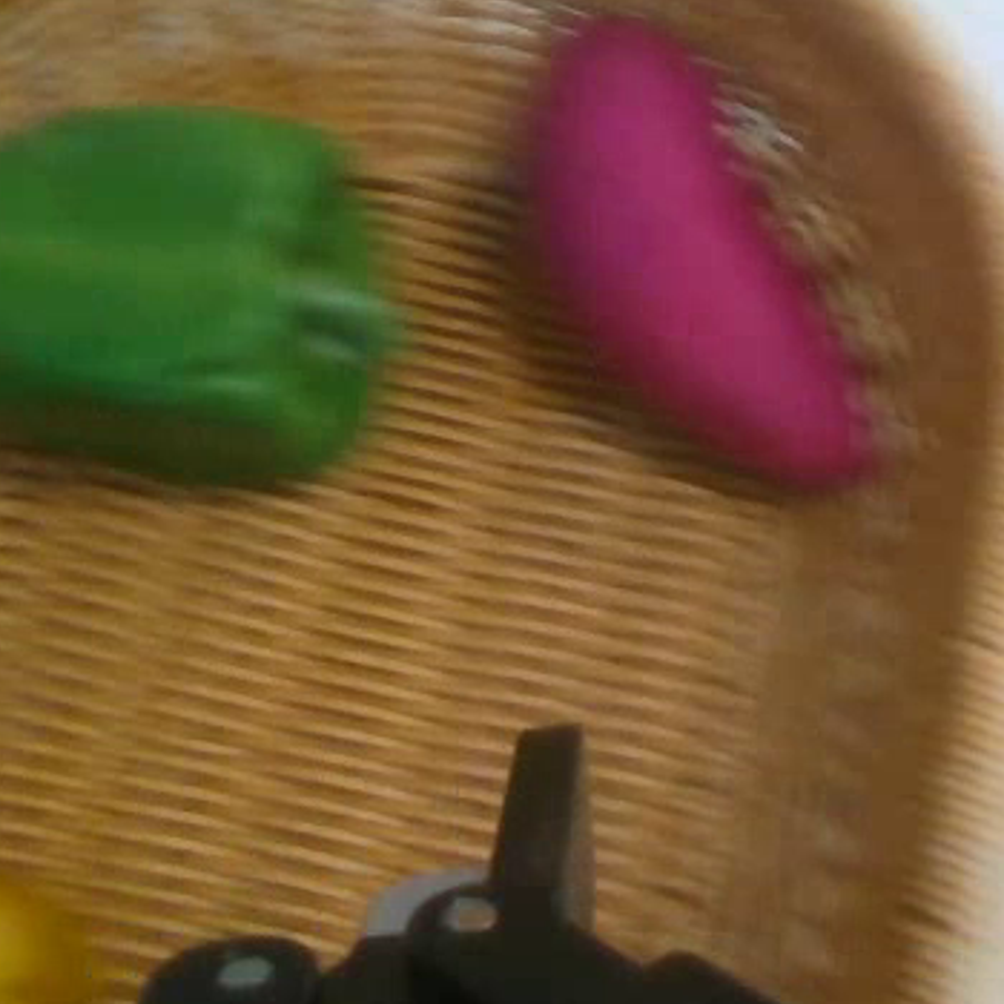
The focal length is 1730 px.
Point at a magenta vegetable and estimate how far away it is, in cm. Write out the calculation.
Location: (664, 259)
Edges: (565, 42), (773, 476)
Size in the image = √((773 − 565)² + (476 − 42)²) = 481 px
True size ≈ 9.8 cm
Distance from the camera = focal length × true size ÷ size in the image = 1730 × 9.8 ÷ 481 = 35.2 cm
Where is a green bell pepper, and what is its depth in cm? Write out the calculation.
Location: (147, 294)
Edges: (120, 462), (205, 111)
Size in the image = √((205 − 120)² + (462 − 111)²) = 361 px
True size ≈ 7.1 cm
Distance from the camera = focal length × true size ÷ size in the image = 1730 × 7.1 ÷ 361 = 34.0 cm
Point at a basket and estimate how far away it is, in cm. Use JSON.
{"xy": [219, 715], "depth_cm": 34.8}
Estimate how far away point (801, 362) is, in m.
0.334
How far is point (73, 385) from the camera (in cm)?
31.0
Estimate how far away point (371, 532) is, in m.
0.358
